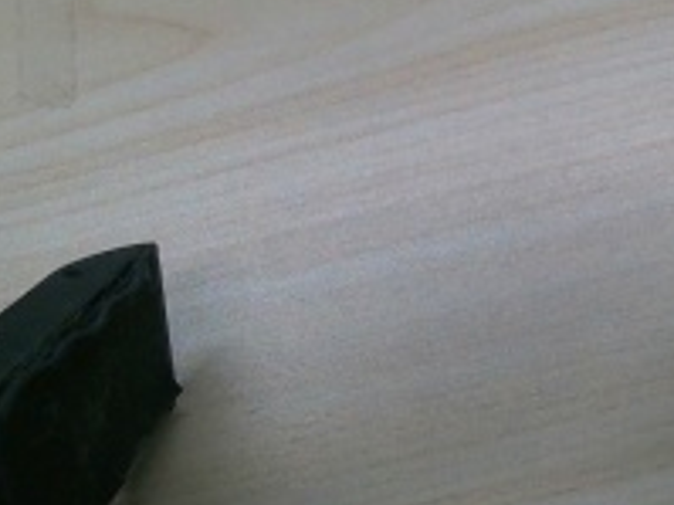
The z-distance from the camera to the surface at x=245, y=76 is 5.1 inches.
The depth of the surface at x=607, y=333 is 4.0 inches.
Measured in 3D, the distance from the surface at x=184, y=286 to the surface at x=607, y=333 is 2.4 inches.
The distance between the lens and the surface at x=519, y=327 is 4.0 inches.
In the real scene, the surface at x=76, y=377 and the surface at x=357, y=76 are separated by 2.9 inches, point to point.
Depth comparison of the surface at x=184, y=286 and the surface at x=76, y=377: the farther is the surface at x=184, y=286.
